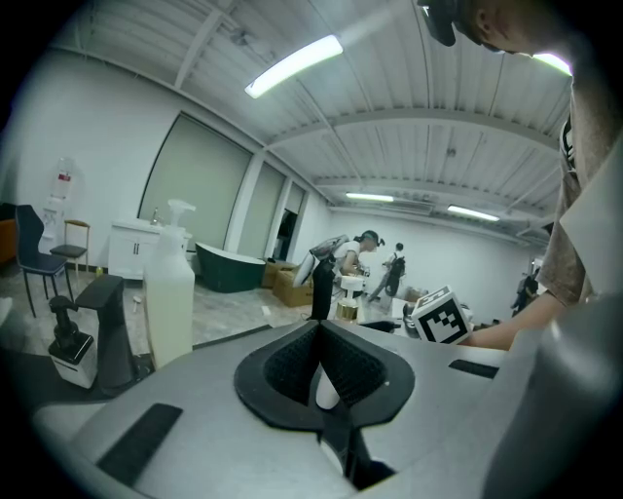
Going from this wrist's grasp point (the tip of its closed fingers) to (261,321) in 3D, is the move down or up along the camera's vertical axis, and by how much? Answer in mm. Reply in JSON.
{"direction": "down", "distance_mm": 835}

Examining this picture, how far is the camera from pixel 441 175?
6.958ft

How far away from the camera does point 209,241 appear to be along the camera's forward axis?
7.700ft

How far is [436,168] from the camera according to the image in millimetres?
1991

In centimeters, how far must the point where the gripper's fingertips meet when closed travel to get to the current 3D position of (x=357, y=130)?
264.3

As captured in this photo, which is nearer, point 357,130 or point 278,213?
point 357,130

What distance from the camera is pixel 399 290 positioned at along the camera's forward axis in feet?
12.44

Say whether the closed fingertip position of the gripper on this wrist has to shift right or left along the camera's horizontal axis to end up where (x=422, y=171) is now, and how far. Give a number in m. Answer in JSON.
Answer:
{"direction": "right", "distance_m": 2.035}

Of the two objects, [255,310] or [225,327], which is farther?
[255,310]

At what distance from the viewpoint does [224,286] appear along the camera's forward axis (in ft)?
6.66

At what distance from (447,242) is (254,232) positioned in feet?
16.41

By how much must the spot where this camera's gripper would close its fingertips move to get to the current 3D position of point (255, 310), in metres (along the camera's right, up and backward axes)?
(-0.838, -0.792, -1.757)

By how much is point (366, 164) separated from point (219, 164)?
2.81m

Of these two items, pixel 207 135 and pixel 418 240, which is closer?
pixel 207 135

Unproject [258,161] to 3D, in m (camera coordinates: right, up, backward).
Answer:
(-1.180, 1.820, -2.667)

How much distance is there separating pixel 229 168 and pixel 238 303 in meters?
2.39

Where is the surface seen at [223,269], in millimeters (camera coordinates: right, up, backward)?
(-1353, -297, -1947)

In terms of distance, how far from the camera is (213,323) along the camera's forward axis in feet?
4.24

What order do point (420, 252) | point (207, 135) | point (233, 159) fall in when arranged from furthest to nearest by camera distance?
point (420, 252) > point (233, 159) > point (207, 135)

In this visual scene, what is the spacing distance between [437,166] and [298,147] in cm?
265.7

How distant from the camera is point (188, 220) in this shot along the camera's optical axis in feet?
6.41

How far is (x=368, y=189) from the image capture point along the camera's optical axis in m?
3.61

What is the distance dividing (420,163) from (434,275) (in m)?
2.95

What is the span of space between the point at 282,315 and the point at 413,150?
128.47 inches

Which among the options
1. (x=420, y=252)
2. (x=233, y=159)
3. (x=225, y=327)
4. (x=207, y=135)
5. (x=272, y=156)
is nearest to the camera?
(x=225, y=327)

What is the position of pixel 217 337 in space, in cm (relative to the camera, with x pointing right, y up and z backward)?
(-92.4, -83.4, -111.5)

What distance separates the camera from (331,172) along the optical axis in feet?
11.06
